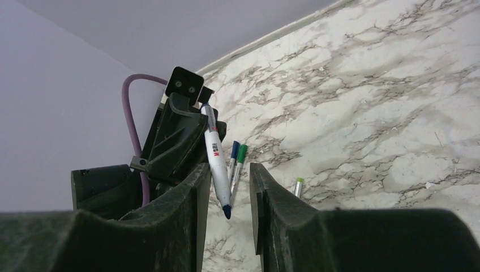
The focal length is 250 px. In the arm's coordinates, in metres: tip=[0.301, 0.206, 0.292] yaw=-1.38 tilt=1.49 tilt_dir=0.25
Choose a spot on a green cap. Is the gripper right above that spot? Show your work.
Green cap: pixel (240, 158)
Going straight down, the gripper lands at: (230, 167)
Gap right in the image ≈ -0.197 m, after correcting for the viewing angle (in raw pixels, the point is right of the landing spot)
Gap up in the image ≈ 0.187 m
Image right, in the arm's axes = (cos(yaw), sin(yaw)) = (cos(-1.38), sin(-1.38)) = (0.190, -0.982)
Image up, in the arm's axes = (-sin(yaw), cos(yaw)) = (0.982, 0.190)
Move = gap right * image right + gap up * image up = -0.197 * (0.190, -0.982) + 0.187 * (0.982, 0.190) = (0.146, 0.229) m
Goal = tip + move = (0.301, 0.206) + (0.146, 0.229) = (0.447, 0.435) m
Length of the move = sqrt(0.146^2 + 0.229^2) = 0.272 m
Lined up (within 0.02 m)? 0.272 >= 0.02, so no
